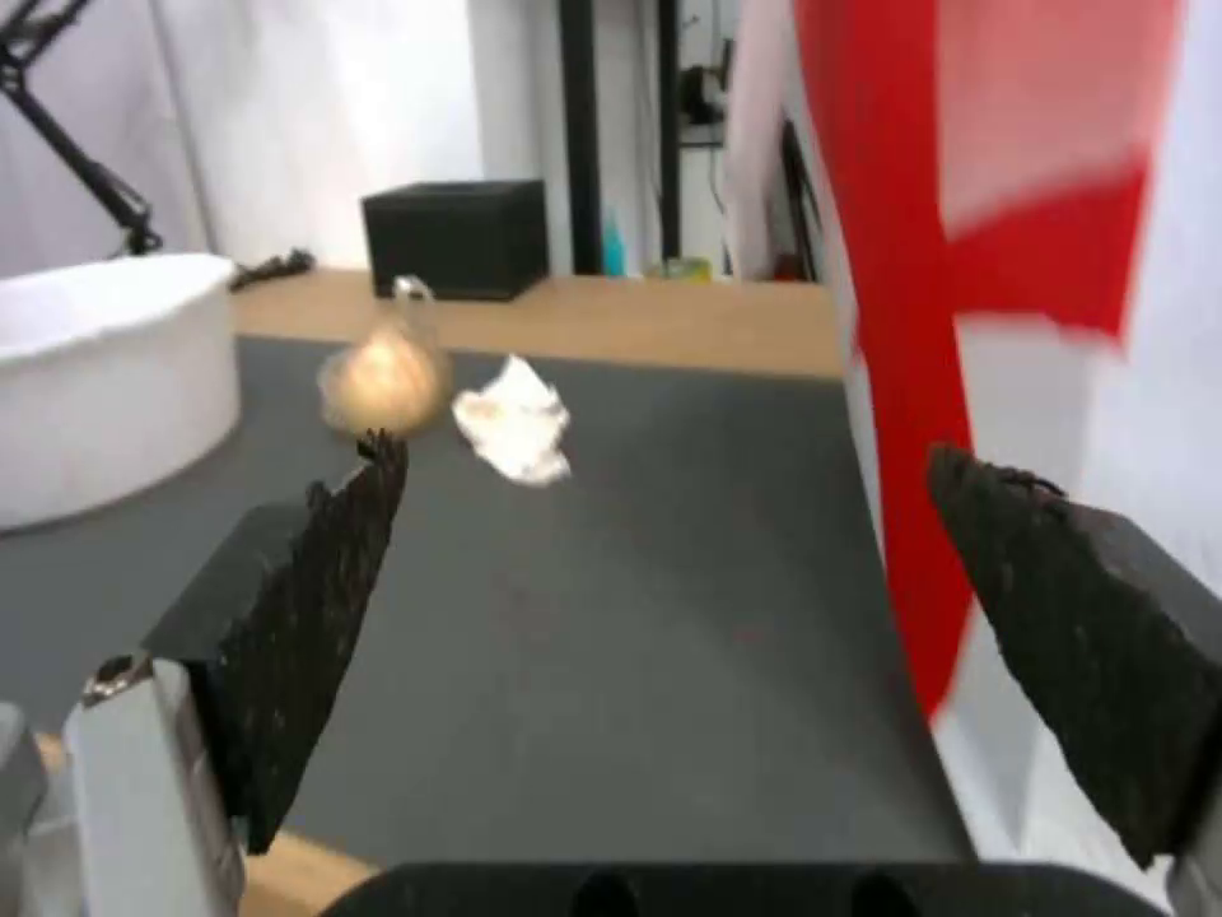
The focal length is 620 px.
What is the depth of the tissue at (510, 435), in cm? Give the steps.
Actual span ≈ 6.8 cm
Edges: (481, 458), (560, 399)
Span in the image = √((560 − 481)² + (458 − 399)²) = 99 px
Distance from the camera = focal length × actual span / span in the image = 620 × 6.8 / 99 = 42.6 cm
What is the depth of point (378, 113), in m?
0.89
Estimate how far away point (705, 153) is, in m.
1.87
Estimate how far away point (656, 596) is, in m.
0.32
